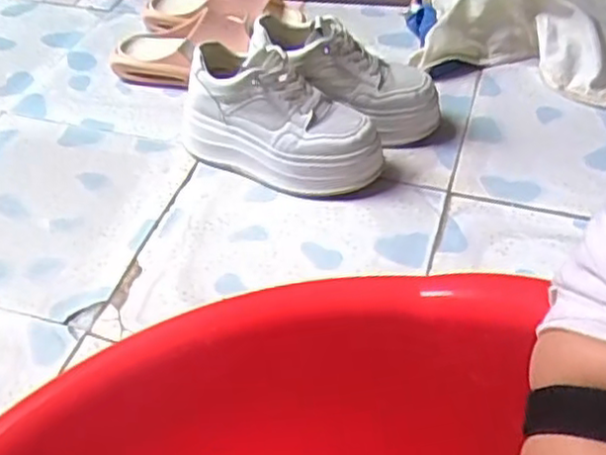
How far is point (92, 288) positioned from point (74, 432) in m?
0.344

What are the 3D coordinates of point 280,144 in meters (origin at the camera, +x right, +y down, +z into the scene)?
(-0.026, -0.093, 0.810)

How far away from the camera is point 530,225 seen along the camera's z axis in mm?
803

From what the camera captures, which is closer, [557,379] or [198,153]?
[557,379]

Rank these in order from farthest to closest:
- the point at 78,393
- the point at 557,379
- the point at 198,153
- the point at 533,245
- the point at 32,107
the point at 32,107, the point at 198,153, the point at 533,245, the point at 78,393, the point at 557,379

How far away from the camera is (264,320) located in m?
0.428

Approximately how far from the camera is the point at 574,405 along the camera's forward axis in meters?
0.280

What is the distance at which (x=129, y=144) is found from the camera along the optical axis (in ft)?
2.941

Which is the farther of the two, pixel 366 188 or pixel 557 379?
pixel 366 188

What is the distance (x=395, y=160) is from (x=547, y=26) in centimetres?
32.9

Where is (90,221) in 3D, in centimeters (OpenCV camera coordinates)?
(-24.0, -0.7, 80.7)

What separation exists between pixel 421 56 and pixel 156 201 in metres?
0.429

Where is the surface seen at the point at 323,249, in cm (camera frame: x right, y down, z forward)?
(2.2, 2.4, 77.0)

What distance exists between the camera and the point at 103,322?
70.3cm

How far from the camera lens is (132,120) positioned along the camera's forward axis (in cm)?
94.2

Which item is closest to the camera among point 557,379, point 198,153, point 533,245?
point 557,379

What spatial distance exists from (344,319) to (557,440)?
0.572ft

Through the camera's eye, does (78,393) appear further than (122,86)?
No

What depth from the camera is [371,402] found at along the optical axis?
1.558 feet

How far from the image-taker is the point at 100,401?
0.403 m

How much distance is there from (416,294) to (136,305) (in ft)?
1.186

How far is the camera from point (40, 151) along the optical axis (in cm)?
89.4

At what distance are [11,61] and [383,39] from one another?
56.2 cm
